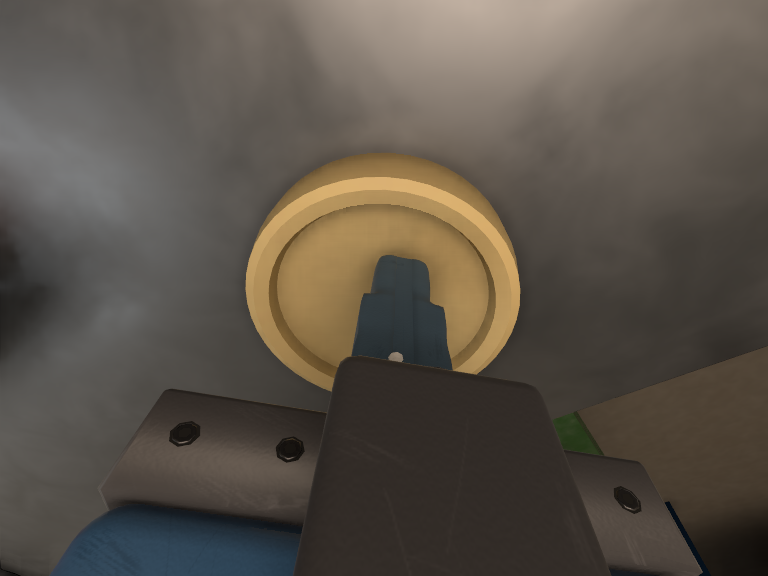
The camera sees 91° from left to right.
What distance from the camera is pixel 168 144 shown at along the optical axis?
0.520ft

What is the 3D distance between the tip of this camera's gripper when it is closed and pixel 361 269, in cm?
1.9

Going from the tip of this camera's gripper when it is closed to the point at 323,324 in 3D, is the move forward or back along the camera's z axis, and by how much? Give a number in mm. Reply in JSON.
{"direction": "forward", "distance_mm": 27}

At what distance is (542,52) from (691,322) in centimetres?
15.6

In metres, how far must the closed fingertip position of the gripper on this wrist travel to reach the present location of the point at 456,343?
0.050

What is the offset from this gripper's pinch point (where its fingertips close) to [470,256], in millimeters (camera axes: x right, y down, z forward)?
(31, -12, 1)

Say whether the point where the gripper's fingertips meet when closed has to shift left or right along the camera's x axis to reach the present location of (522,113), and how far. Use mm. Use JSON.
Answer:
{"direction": "right", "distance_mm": 48}

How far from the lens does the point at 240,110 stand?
0.150 m

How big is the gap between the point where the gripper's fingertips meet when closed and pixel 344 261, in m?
0.026

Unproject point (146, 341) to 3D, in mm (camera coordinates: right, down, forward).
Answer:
(-139, 31, 222)

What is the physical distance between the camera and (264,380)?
0.772ft

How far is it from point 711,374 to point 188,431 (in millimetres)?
1650

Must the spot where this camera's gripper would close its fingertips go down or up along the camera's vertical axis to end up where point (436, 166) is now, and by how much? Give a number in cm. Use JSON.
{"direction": "up", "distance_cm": 4.8}

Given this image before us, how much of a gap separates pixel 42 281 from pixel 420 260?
7.93 inches

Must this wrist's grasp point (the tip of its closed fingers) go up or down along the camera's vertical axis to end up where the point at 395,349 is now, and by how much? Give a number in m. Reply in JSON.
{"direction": "down", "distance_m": 0.018}

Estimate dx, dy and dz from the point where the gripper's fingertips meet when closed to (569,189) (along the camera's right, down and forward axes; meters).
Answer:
(0.073, -0.041, 0.002)

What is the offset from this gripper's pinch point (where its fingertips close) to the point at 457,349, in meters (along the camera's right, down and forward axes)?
(0.031, 0.031, 0.029)

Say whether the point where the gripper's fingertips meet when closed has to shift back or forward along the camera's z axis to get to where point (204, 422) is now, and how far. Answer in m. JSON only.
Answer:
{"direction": "back", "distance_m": 0.092}

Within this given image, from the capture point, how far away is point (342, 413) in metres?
0.047

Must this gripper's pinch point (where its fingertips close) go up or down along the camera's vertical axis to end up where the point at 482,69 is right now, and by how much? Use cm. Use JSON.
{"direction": "up", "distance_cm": 7.9}
